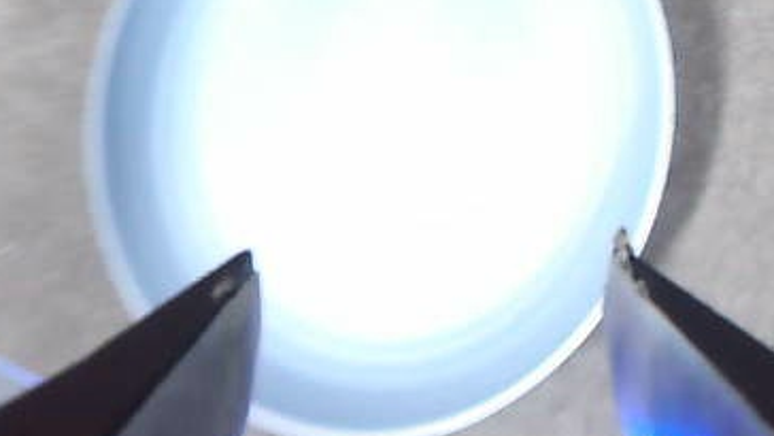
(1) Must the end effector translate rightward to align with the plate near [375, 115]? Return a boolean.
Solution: False
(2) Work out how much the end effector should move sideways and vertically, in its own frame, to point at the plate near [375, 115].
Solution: 0.8in left and 2.1in down.
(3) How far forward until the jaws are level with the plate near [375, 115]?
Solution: 7.6in forward.
